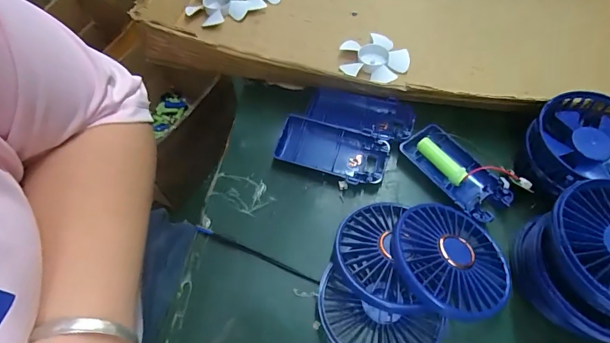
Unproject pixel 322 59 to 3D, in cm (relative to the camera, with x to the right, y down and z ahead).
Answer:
(1.9, -12.1, 42.1)

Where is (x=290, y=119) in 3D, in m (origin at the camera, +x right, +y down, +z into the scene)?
(-0.013, -0.046, 0.350)

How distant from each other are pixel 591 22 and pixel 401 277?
0.481 m

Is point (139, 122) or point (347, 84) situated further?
point (347, 84)

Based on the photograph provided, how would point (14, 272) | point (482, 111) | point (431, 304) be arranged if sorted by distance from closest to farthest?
point (14, 272), point (431, 304), point (482, 111)

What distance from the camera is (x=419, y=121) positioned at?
0.385 meters

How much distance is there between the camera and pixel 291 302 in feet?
0.947

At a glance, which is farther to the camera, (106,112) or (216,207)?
(216,207)

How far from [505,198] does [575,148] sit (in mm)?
64

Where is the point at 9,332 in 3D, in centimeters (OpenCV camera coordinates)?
(-14.1, 7.7, 20.6)

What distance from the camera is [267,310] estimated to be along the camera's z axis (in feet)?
0.939

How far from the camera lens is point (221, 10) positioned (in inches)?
17.44

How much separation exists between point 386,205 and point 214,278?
0.139m

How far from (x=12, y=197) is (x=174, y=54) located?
21.4cm

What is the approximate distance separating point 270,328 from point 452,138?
208mm

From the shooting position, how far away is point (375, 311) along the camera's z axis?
272 mm

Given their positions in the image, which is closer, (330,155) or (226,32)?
(330,155)

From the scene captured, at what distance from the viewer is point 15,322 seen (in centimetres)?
21.1

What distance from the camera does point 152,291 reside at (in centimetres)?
39.3

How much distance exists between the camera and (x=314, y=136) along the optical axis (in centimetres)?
35.2

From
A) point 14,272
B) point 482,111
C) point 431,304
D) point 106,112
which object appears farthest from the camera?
point 482,111

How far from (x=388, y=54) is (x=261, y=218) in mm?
208

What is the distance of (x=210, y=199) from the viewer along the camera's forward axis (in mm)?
335
